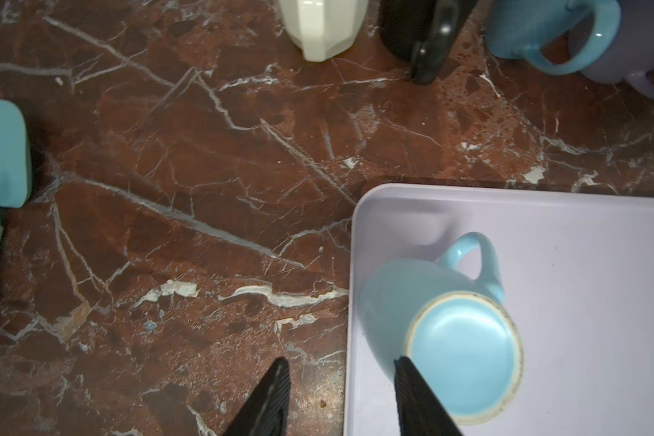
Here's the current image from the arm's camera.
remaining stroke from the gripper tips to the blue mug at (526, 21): 18.6 cm.
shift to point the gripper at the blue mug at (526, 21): 14.8 cm to the right, 13.1 cm up.
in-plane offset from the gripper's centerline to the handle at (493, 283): 8.2 cm to the right, 0.1 cm up.
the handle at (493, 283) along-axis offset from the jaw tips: 4.8 cm.
